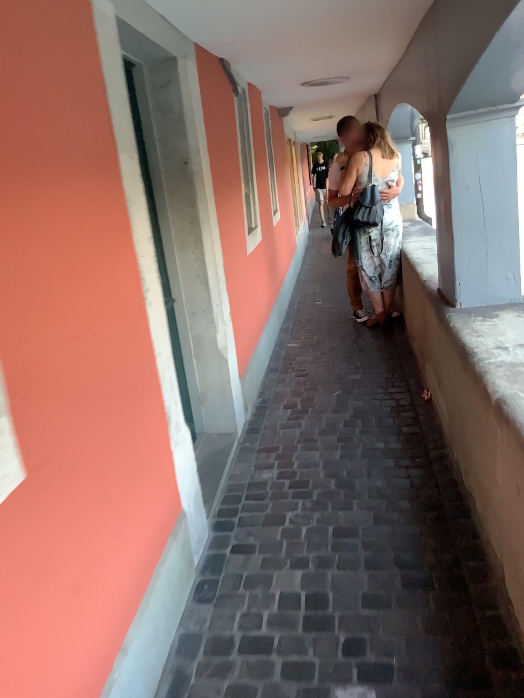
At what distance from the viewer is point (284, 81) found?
439cm

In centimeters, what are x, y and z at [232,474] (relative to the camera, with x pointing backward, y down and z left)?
(-274, 63, 14)

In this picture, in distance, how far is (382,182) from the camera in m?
4.79

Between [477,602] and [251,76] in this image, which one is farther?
[251,76]

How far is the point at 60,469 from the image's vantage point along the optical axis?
126 cm

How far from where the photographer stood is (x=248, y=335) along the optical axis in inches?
151

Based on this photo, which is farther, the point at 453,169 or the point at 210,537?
the point at 453,169

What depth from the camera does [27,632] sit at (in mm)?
1097

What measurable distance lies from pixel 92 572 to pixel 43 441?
1.21 ft

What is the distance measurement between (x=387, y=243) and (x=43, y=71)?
12.6ft

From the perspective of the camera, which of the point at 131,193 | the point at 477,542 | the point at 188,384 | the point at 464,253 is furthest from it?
the point at 188,384

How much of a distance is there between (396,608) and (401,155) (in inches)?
149

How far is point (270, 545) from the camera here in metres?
2.19

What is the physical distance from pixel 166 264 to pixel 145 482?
1.33m

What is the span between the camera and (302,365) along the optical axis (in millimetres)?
4133

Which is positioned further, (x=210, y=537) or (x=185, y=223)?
(x=185, y=223)

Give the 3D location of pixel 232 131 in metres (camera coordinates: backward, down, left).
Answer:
(-3.51, -1.27, 0.17)

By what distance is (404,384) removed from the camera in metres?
3.61

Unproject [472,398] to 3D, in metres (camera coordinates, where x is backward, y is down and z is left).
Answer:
(-2.00, 0.19, -0.73)

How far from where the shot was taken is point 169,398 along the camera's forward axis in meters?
2.04

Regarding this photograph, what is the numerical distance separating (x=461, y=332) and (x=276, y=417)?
1.32m

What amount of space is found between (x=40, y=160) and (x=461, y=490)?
187cm

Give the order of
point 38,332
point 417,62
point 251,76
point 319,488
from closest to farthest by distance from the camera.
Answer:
point 38,332, point 319,488, point 417,62, point 251,76
